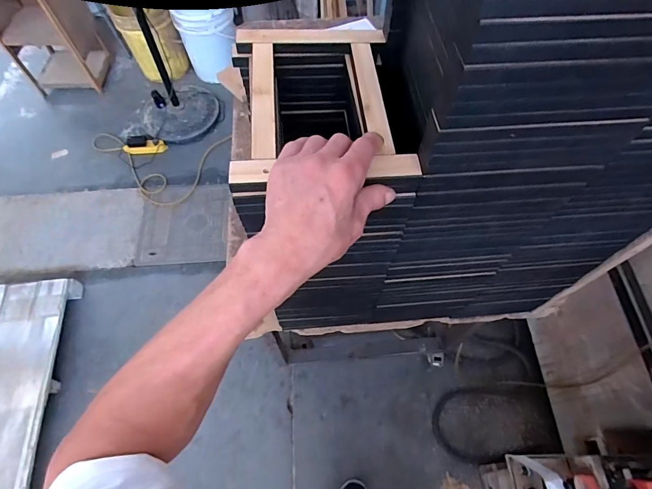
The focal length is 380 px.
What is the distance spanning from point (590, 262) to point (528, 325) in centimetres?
96.5

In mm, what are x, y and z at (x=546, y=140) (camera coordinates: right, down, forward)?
(189, -90, 327)

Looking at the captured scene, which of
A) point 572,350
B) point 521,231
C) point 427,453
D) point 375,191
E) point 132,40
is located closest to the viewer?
point 375,191

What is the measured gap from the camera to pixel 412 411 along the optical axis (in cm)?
138.8

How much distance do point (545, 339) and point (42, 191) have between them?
95.92 inches

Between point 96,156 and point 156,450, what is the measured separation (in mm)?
2204

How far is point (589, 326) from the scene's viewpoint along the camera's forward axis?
1113 mm

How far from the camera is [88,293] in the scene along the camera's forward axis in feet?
5.264

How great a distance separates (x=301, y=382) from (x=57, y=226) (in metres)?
1.449

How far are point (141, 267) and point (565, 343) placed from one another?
168.2 cm

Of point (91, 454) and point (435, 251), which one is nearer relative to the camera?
point (91, 454)

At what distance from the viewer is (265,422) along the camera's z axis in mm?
1375

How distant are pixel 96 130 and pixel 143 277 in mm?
1039

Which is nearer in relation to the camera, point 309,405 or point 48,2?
point 309,405

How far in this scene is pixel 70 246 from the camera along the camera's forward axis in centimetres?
183.3

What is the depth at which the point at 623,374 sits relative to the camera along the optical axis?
101.0cm

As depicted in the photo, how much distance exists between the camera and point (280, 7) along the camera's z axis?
94.53 inches

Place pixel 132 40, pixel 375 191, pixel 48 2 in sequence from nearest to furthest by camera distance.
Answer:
pixel 375 191
pixel 48 2
pixel 132 40

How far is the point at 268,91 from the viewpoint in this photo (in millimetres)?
398

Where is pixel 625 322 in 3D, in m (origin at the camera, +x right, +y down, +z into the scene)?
(0.782, 0.203, 0.993)

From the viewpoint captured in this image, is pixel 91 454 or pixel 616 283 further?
pixel 616 283

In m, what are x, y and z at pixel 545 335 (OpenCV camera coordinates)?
(0.786, 0.326, 1.360)

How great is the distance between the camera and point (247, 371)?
4.729ft
